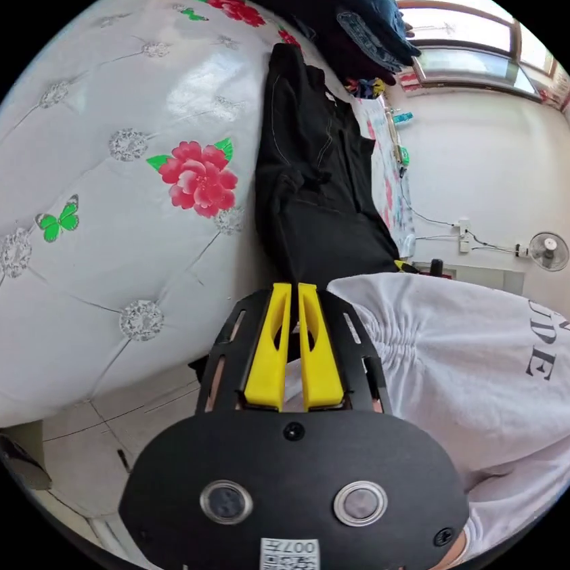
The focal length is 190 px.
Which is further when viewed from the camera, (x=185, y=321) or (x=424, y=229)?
(x=424, y=229)

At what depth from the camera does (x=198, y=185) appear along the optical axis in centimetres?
14.9

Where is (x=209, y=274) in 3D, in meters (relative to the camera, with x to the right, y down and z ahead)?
(-0.068, -0.009, 0.166)

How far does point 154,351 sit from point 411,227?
79.53 inches

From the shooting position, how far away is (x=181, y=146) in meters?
0.130

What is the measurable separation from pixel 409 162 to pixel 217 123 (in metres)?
2.037

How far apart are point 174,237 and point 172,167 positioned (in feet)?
0.202

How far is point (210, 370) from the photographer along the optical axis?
0.228 ft

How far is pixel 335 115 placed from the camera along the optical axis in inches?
12.42

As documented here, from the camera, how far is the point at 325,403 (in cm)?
6.0

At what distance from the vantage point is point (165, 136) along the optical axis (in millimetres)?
116

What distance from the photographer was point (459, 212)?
3.910 feet

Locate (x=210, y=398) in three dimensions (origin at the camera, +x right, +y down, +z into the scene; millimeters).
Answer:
(-28, 42, 61)

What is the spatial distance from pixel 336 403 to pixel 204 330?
0.140 meters

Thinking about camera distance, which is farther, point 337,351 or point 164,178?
point 164,178

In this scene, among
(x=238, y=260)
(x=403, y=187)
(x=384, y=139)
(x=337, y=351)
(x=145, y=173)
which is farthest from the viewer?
(x=403, y=187)

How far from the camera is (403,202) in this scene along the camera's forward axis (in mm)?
1450

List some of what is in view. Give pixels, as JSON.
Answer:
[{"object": "bed", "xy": [106, 177]}, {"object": "black shirt", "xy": [316, 183]}]
